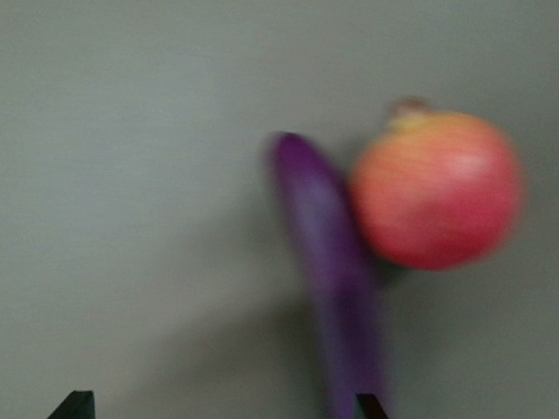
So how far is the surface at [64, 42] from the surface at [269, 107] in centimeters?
Approx. 11.7 cm.
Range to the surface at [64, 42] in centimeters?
Approx. 23.6 cm.
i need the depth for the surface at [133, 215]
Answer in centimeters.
Approx. 25.0 cm.
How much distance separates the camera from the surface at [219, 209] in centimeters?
Approx. 25.4 cm.
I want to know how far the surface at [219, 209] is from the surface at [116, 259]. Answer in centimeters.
Approx. 6.8 cm.
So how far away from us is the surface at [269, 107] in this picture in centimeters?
Approx. 24.9 cm.
